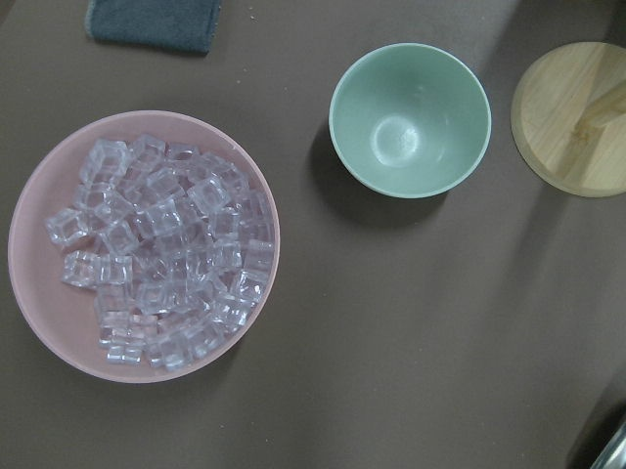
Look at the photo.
Between the spot at pixel (169, 127) and the spot at pixel (521, 243), which is at greater depth?
spot at pixel (521, 243)
How far apart are the spot at pixel (195, 114) and the spot at pixel (169, 127) in real space, point to point? Give it in mm.
93
Distance between the spot at pixel (521, 243) and the spot at pixel (124, 392) please
Give it in mm.
387
So how far away from us is the spot at pixel (124, 392) in this picture? Give it in mm.
407
How far are the spot at pixel (454, 354) and the spot at pixel (482, 390) from each other? Give it in mm.
40
Let me know the depth of the spot at pixel (195, 114). Give it in mm.
441
